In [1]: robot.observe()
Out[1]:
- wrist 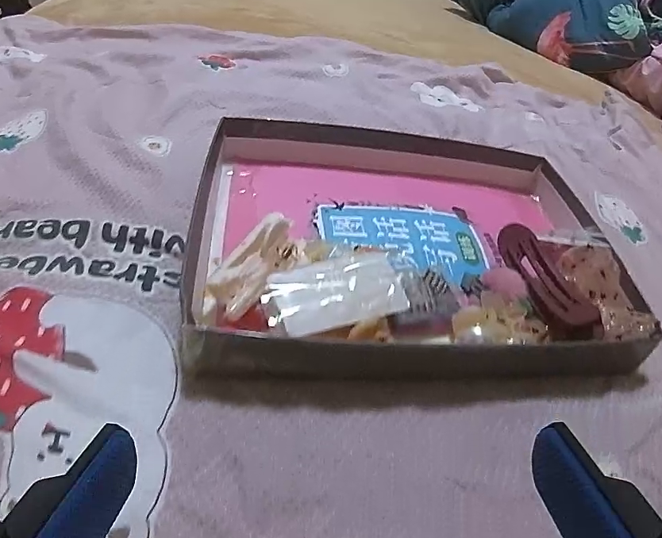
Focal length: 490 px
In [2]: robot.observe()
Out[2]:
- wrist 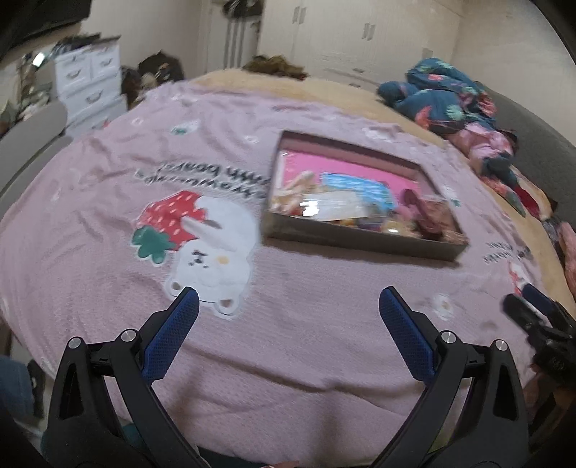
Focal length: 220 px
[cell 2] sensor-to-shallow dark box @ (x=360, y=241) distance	9.8 inches
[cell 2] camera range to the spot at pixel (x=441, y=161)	20.6 inches
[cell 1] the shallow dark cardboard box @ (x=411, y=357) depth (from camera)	9.6 inches
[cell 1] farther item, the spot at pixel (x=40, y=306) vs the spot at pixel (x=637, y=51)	the spot at pixel (x=637, y=51)
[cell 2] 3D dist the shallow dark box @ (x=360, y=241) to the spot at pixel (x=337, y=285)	2.4 inches
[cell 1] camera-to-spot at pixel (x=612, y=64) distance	38.6 inches
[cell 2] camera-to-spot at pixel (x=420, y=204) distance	12.2 inches
